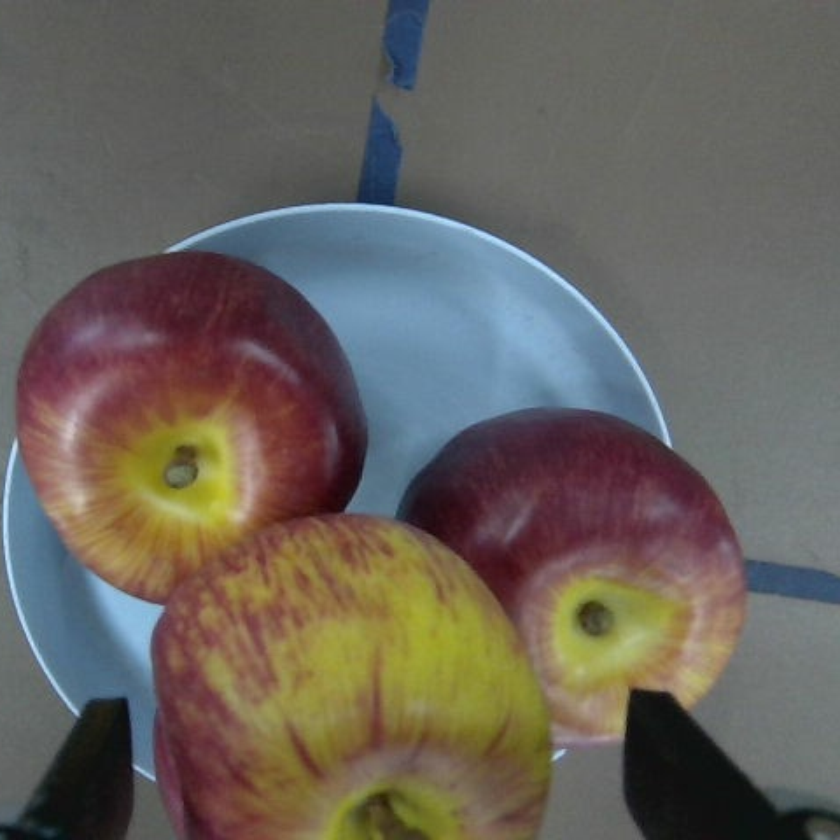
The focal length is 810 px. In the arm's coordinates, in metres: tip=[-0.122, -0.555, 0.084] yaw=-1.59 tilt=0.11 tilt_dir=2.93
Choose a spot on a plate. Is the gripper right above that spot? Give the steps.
Plate: at (487, 315)
Spot straight below the gripper: (360, 561)
Error right in the picture ≈ 0.034 m
Error up in the picture ≈ 0.074 m
Picture right, in the arm's axes = (cos(yaw), sin(yaw)) = (cos(-1.59), sin(-1.59)) = (-0.019, -1.000)
Picture up, in the arm's axes = (-sin(yaw), cos(yaw)) = (1.000, -0.019)
Move = error right · picture right + error up · picture up = 0.034 · (-0.019, -1.000) + 0.074 · (1.000, -0.019) = (0.073, -0.035) m
Goal = tip + move = (-0.122, -0.555) + (0.073, -0.035) = (-0.049, -0.590) m
Distance to move = √(0.073² + (-0.035)²) = 0.081 m
Lined up (within 0.02 m)? 0.081 ≥ 0.02, so no
